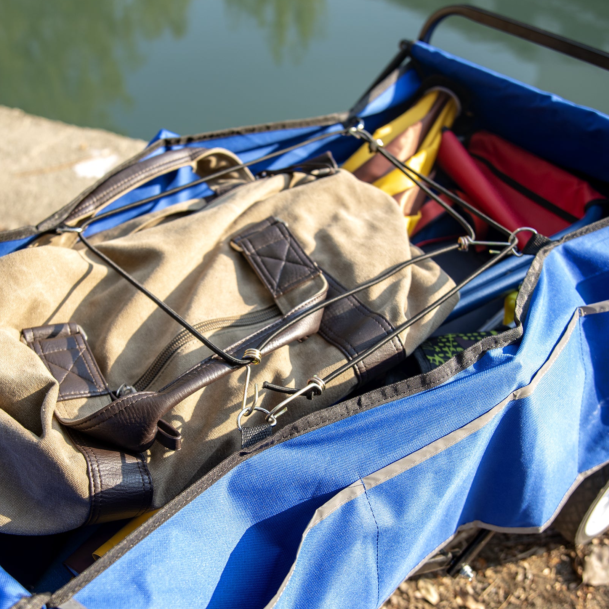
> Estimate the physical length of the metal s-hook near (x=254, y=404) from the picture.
2.6 inches
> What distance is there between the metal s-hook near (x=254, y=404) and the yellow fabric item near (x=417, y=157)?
17.1 inches
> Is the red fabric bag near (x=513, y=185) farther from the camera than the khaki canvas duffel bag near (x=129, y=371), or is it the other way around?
The red fabric bag
